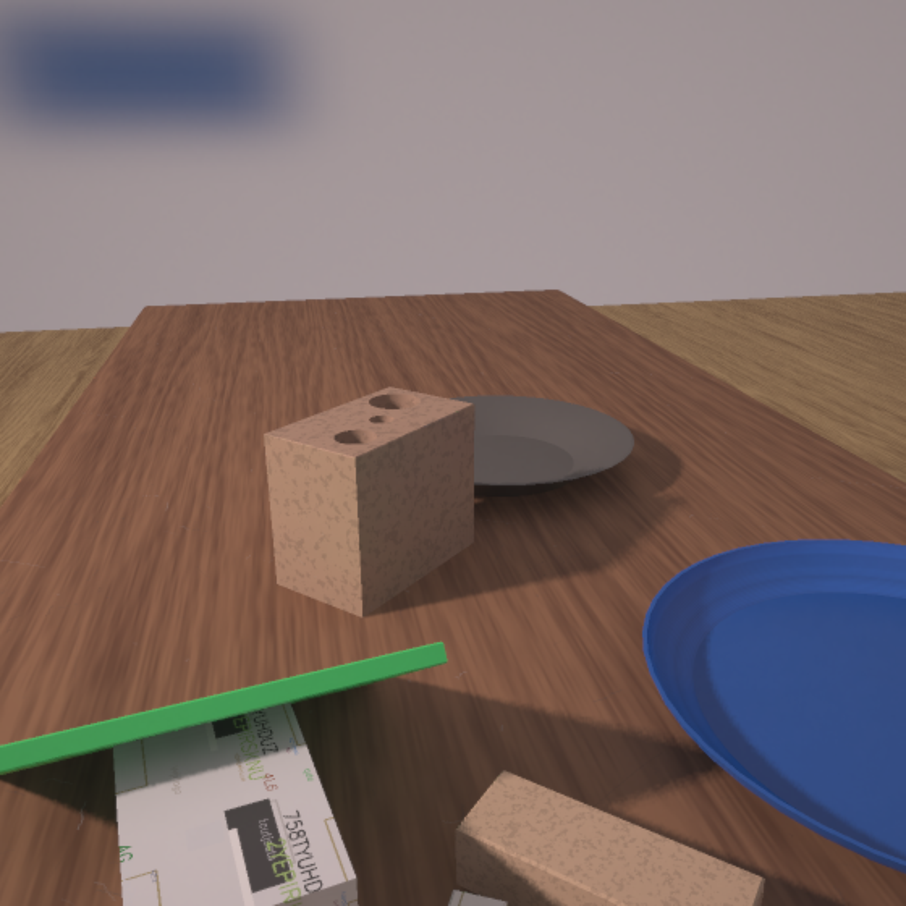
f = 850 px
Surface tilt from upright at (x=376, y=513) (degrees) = 0
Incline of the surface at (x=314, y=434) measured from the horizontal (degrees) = 0
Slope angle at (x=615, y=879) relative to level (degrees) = 0
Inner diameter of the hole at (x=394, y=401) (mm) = 27
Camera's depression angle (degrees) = 21
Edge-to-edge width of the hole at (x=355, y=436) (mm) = 20
